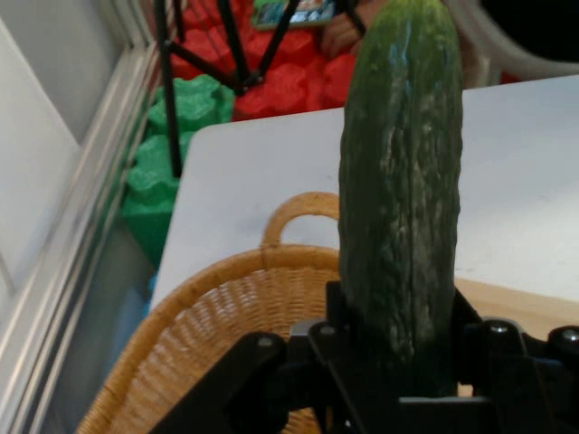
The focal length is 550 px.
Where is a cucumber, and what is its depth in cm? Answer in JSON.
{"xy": [401, 146], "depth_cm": 13.7}
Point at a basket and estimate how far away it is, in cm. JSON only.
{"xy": [266, 288], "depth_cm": 50.2}
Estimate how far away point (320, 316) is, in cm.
50.6
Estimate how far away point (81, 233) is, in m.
0.713
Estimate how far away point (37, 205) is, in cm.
72.9
